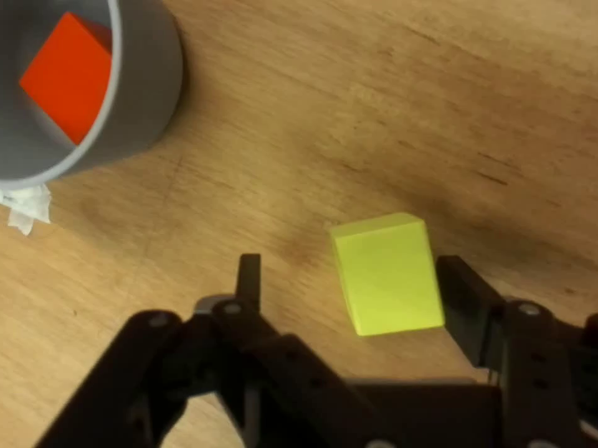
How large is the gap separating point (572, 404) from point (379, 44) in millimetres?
125

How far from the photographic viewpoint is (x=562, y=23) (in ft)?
0.503

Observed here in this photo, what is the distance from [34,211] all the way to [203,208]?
0.269ft

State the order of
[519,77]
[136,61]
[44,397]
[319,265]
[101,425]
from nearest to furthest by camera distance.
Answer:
[101,425] → [136,61] → [519,77] → [319,265] → [44,397]

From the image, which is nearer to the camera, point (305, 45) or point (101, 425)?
point (101, 425)

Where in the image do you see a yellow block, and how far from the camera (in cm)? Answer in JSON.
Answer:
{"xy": [393, 277], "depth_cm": 14.6}

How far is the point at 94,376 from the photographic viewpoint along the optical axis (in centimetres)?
9.2

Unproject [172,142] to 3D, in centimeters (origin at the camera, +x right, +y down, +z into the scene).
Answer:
(-5.1, -3.3, 18.3)

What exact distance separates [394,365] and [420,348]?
0.040ft

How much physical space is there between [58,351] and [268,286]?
111 millimetres

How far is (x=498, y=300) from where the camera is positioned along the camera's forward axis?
0.439 feet

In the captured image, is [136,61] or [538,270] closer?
[136,61]

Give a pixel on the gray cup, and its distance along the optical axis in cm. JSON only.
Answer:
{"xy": [147, 81], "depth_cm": 14.0}

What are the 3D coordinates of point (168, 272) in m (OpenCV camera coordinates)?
(-0.056, 0.021, 0.193)

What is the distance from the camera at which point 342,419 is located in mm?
76

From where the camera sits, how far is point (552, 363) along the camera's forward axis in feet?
0.318

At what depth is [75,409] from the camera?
82 millimetres

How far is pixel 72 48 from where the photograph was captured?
14.9 centimetres

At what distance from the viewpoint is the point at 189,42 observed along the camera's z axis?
17.4 cm
